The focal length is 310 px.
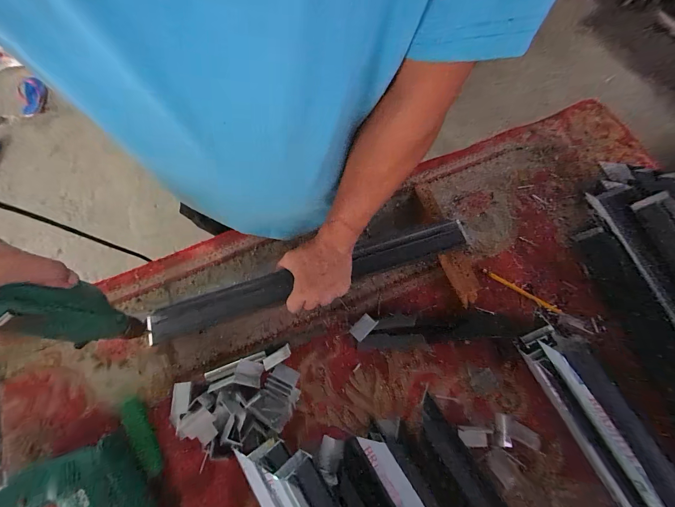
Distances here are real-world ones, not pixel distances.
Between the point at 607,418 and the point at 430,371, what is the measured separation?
0.226 m

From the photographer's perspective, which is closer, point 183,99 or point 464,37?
point 464,37

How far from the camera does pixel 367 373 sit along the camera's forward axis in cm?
49.3

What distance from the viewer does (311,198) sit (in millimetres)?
387

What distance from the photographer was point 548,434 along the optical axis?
462 millimetres

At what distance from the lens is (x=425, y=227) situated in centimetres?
54.5

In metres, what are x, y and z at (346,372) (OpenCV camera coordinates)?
(0.014, 0.191, 0.494)

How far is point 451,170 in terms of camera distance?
2.006ft

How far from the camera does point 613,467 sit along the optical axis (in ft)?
1.356

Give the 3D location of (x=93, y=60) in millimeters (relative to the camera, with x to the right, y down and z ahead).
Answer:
(-147, -116, 186)

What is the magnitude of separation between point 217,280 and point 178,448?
0.252 metres

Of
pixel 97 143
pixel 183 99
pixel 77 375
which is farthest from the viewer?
pixel 97 143

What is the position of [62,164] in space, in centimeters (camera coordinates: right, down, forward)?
(-133.9, -43.5, 150.2)

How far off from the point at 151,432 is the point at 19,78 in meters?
2.104

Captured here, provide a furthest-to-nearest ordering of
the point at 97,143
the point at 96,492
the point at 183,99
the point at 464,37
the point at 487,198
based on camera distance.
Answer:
the point at 97,143, the point at 487,198, the point at 96,492, the point at 183,99, the point at 464,37

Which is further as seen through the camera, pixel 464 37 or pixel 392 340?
pixel 392 340

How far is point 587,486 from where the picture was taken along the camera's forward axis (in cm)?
43.5

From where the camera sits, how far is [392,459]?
1.342 feet

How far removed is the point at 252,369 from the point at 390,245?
30.7cm

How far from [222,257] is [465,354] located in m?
0.444

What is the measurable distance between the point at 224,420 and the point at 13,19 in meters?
0.453

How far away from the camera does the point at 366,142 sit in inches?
12.35

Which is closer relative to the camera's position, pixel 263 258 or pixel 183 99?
pixel 183 99
